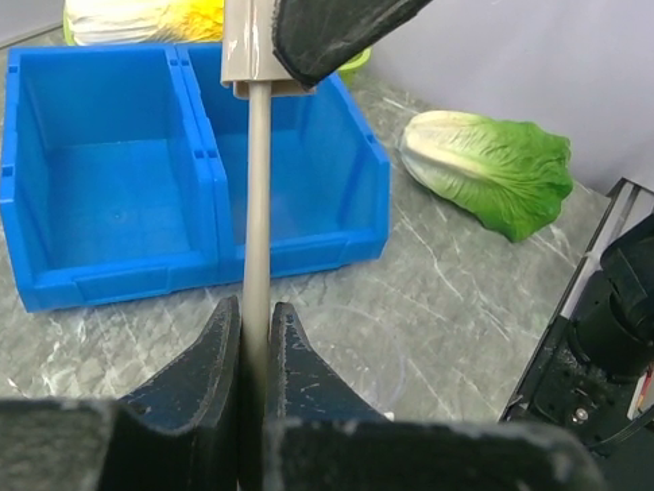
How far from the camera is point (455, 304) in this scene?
51.2 centimetres

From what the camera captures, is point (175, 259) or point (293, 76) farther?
point (175, 259)

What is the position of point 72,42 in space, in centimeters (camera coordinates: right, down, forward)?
(-27.0, -21.5, 53.8)

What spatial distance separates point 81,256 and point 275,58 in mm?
398

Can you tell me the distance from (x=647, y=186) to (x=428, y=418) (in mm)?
461

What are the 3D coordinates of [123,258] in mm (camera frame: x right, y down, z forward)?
(-186, 12, 468)

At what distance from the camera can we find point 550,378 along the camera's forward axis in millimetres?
467

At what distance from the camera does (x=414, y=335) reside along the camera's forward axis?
0.480 m

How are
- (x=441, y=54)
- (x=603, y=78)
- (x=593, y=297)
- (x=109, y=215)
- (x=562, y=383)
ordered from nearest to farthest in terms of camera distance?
(x=562, y=383)
(x=109, y=215)
(x=593, y=297)
(x=603, y=78)
(x=441, y=54)

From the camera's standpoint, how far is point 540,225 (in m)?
0.569

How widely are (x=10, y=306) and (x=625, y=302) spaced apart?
0.488 m

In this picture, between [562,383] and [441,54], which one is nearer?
[562,383]

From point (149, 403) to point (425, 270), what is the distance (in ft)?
1.554

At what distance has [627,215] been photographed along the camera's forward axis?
651 mm

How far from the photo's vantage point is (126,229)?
489 mm

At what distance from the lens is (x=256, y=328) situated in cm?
11.9

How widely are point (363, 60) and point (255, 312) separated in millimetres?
561

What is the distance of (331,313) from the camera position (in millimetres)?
477

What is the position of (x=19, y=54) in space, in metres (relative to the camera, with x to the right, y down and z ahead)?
(-0.279, -0.174, 0.457)

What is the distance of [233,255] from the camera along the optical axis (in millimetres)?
428

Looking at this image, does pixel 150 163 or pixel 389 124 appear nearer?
pixel 150 163

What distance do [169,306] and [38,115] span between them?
24.2 cm

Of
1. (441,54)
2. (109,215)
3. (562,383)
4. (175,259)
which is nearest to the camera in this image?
(175,259)
